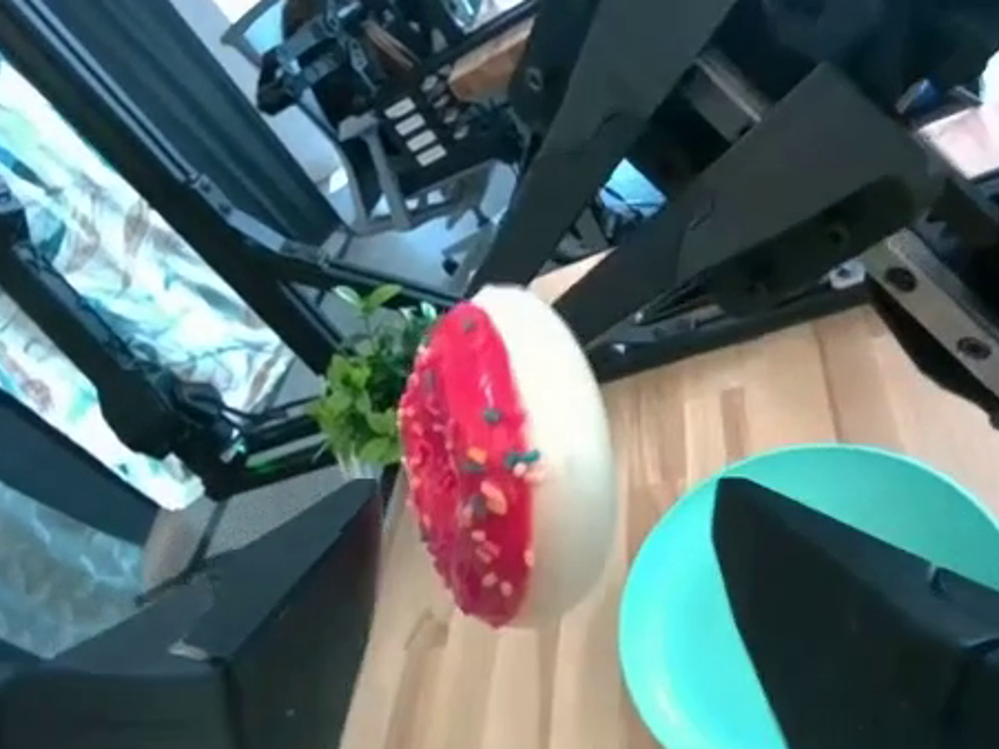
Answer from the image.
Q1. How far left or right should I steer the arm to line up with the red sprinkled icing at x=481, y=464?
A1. left 1.2 cm

